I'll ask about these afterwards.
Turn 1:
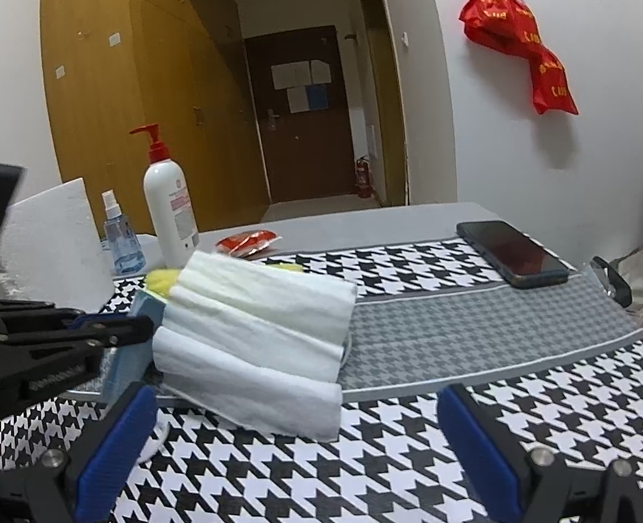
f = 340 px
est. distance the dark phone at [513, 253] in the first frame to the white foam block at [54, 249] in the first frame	494 millimeters
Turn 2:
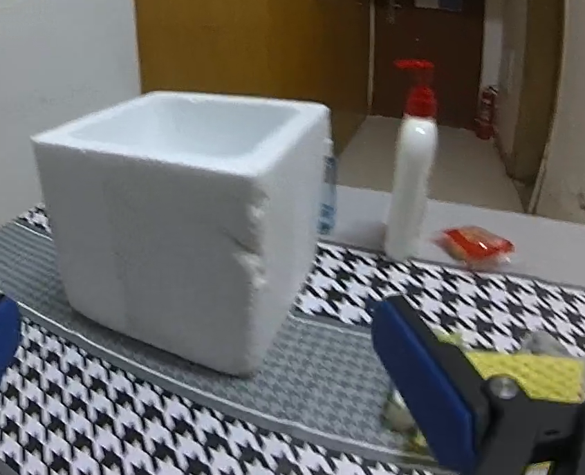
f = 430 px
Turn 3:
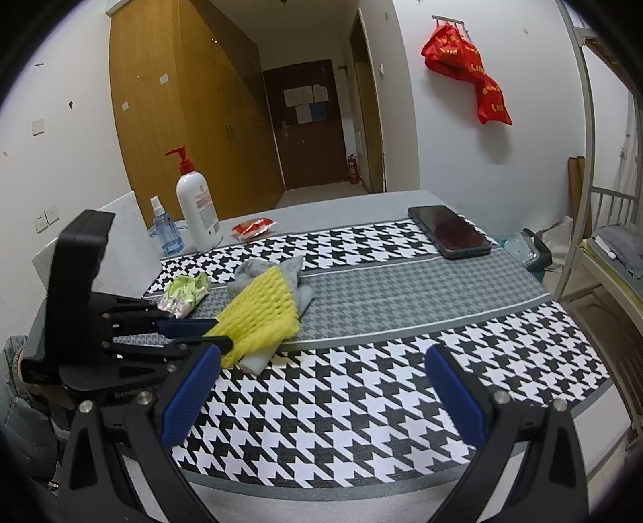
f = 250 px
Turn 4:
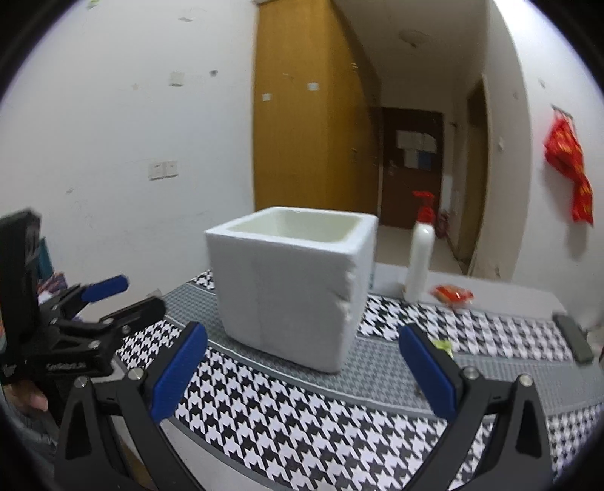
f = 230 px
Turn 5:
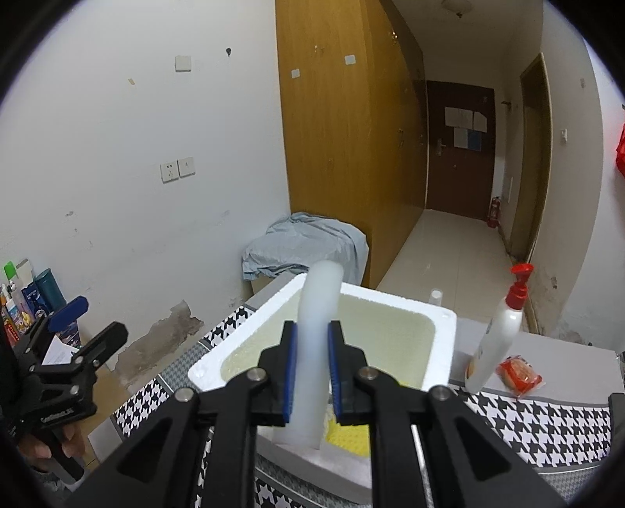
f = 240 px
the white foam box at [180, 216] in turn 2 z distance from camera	242 millimeters
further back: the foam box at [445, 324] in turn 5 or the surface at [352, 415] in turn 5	the foam box at [445, 324] in turn 5
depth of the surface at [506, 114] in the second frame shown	2905 millimeters
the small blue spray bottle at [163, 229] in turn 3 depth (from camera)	425 millimeters
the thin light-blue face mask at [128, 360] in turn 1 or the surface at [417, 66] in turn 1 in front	the thin light-blue face mask at [128, 360] in turn 1
